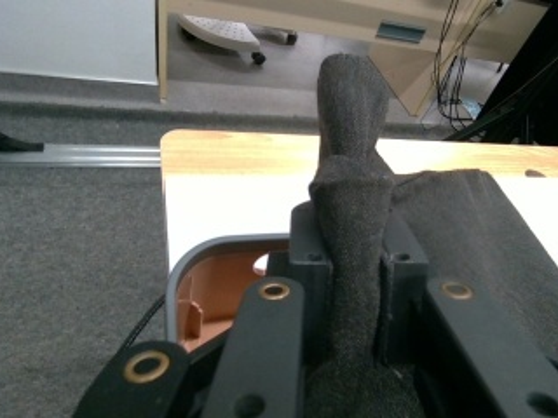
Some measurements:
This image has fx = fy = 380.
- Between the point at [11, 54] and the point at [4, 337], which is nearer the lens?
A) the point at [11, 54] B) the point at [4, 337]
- B)
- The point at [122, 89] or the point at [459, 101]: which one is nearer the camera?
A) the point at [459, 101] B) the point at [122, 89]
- B)
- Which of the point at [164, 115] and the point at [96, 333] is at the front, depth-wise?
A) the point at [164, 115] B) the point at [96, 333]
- B)
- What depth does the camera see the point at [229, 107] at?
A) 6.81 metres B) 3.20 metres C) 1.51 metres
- C)
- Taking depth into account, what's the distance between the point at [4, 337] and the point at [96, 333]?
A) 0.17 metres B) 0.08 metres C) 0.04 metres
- A)
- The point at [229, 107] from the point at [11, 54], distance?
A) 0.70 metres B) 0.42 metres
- A)
